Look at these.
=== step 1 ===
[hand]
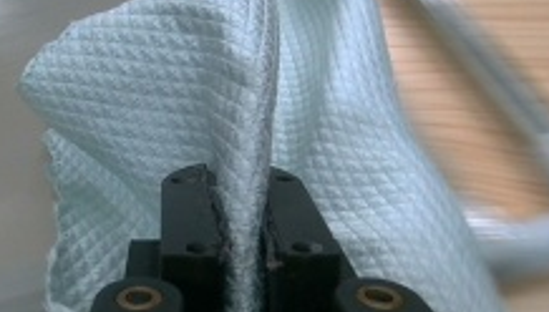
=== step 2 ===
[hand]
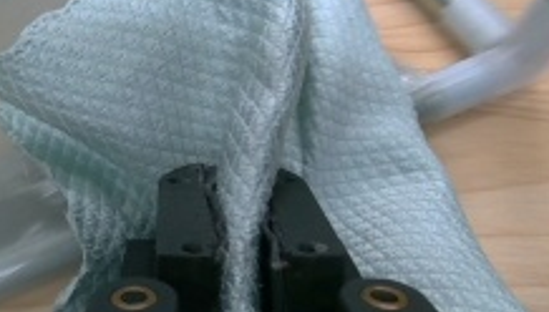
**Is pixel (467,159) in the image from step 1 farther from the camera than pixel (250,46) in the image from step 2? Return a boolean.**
true

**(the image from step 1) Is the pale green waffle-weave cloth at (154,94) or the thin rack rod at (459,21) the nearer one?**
the pale green waffle-weave cloth

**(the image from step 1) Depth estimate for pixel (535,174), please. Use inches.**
6 inches

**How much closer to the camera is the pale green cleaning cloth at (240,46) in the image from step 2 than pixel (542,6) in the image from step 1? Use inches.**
4 inches

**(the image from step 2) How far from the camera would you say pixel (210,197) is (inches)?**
4 inches

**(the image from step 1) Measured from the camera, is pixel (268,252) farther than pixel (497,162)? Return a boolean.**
false

